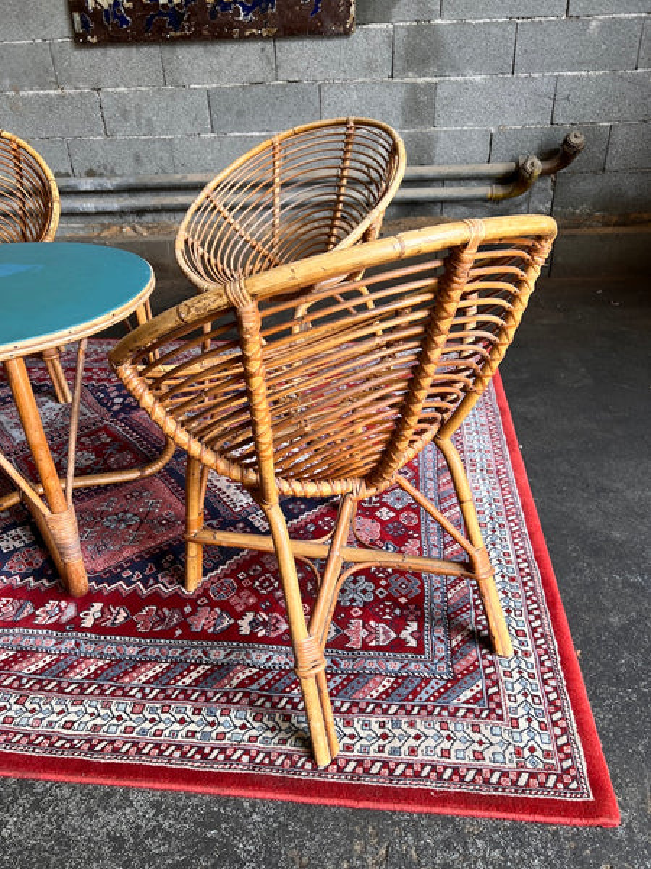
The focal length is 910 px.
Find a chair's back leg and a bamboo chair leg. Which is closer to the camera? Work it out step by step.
Chair's back leg: at (478, 553), depth ≈ 150.1 cm
Bamboo chair leg: at (303, 645), depth ≈ 133.0 cm
Comparison: 133.0 < 150.1
Answer: bamboo chair leg
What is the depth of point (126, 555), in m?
1.773
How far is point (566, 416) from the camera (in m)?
2.215
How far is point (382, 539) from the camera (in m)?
1.794
